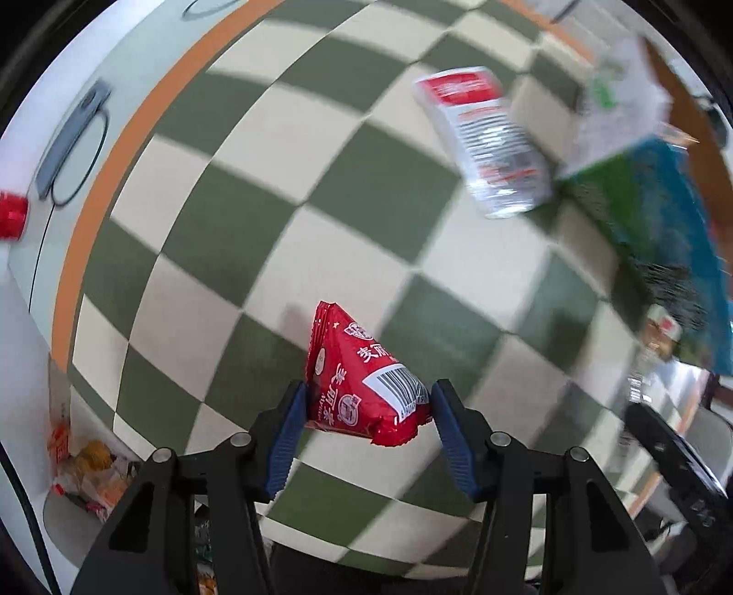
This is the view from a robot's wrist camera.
Which sits in front relative to the camera, the surface at (482, 193) or the surface at (378, 549)?
The surface at (482, 193) sits closer.
I'd like the distance from the camera to the surface at (393, 199). Give it in millimeters. No need to be exact.
About 172 mm.
Which sits further from the lens, the surface at (294, 527) or the surface at (331, 93)?
Looks like the surface at (294, 527).
does the camera sit more than 80 mm from the surface at (336, 211)
Reply YES or NO.
YES
Can you tell how far the surface at (292, 255) is from the camera in millimeters? No need to be exact.
172 mm or so.
Could you work out the distance between the surface at (292, 255) and the surface at (482, 193) in millimeters? No need to be exact.
Close to 132 mm.
